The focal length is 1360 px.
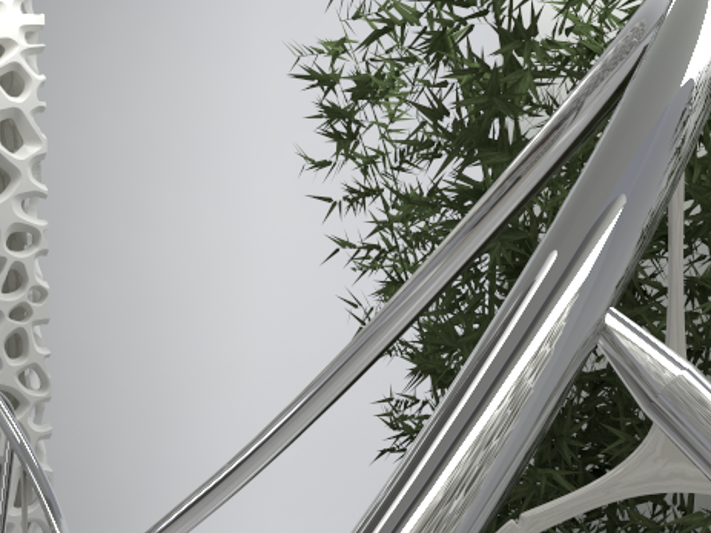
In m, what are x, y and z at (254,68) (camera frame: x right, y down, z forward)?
(-0.67, -1.31, 9.20)

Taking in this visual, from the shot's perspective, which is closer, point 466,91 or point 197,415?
point 466,91

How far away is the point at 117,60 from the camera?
28.8 ft

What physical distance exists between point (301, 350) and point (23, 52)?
3.57m

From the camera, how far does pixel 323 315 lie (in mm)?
9343

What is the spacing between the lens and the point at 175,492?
8808 millimetres

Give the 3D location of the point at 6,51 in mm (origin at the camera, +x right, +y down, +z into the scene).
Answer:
(-1566, -959, 6227)

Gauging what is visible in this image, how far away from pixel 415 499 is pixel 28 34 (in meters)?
6.00

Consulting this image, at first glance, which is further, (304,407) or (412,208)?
(412,208)

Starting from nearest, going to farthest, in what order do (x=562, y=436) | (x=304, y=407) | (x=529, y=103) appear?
(x=304, y=407) → (x=562, y=436) → (x=529, y=103)

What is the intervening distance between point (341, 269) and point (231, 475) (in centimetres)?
675

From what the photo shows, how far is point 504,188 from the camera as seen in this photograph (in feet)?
6.69

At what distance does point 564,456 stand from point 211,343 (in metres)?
5.23

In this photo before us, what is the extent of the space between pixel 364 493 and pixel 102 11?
365cm

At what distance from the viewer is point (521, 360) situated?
750 millimetres

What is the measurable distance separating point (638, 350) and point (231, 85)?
27.8 feet

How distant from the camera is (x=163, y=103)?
8.89 metres

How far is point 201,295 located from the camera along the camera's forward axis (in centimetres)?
896

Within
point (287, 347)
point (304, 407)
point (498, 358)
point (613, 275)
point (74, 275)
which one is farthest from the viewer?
point (287, 347)

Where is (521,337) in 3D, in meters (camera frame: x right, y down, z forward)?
(0.09, 0.04, 0.76)

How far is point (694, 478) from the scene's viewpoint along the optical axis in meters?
1.49

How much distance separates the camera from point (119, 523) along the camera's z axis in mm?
8628

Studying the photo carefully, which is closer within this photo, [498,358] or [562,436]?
[498,358]
